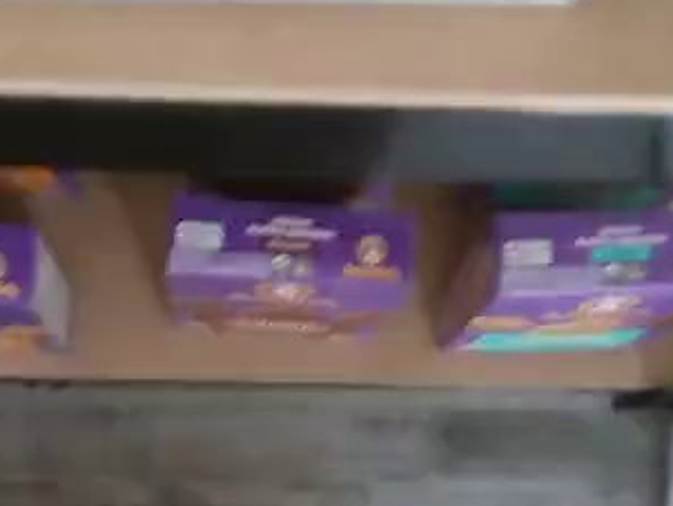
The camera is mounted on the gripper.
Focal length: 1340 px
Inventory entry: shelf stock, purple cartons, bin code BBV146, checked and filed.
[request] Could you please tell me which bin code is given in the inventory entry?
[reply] BBV146
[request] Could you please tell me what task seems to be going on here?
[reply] Picking or stocking shelf items
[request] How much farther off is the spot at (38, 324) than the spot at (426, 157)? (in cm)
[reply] I'd say 45.9 cm.
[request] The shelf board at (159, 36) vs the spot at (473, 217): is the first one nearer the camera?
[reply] Yep
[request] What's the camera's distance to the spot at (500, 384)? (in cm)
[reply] Somewhere near 96.4 cm.
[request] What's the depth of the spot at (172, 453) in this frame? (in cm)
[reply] 99.8 cm.
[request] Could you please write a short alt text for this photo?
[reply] A blurry view of purple packages spaced out along a tan shelf.
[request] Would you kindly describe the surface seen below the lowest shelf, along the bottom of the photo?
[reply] It is greyish with blurry, uneven lighter and darker patches.
